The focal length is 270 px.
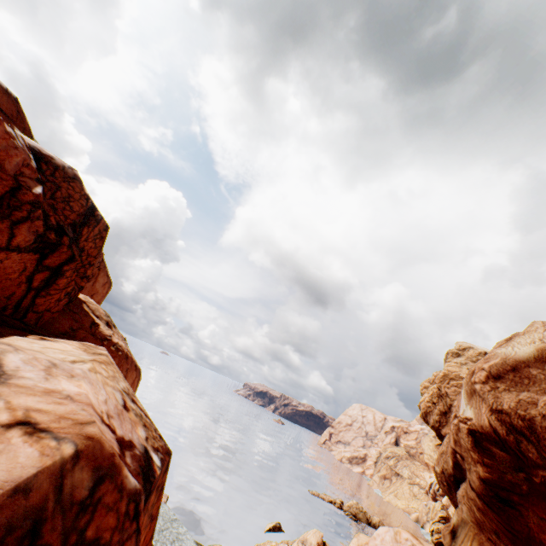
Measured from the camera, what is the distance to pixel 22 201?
1100 centimetres

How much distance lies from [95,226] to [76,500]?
16539 millimetres

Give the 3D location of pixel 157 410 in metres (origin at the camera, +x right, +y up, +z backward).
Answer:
(-31.39, -37.41, -74.12)

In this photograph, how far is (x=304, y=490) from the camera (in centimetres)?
6119

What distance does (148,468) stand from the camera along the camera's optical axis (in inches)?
264

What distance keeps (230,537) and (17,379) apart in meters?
39.8

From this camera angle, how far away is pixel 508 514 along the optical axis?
43.6 feet

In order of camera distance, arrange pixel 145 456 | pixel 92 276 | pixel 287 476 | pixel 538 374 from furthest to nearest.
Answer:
1. pixel 287 476
2. pixel 92 276
3. pixel 538 374
4. pixel 145 456

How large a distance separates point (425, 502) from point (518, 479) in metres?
89.5

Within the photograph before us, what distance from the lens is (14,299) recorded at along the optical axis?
1219cm

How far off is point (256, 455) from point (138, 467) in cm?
7956

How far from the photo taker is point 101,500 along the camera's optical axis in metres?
4.88

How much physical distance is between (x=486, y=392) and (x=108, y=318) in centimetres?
2713

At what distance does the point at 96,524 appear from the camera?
15.2 feet

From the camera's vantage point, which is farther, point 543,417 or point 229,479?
point 229,479

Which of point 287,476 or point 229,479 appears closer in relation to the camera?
point 229,479

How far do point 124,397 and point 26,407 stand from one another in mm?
3535

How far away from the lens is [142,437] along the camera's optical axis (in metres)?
7.61

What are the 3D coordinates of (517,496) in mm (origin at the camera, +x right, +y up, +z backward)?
(11597, -10585, -12953)

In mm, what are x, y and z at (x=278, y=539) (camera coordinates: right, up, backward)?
(745, -35797, -36656)

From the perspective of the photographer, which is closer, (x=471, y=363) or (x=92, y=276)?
(x=92, y=276)

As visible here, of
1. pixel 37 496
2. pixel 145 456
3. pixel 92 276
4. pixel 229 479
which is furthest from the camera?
pixel 229 479

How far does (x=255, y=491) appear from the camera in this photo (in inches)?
1923
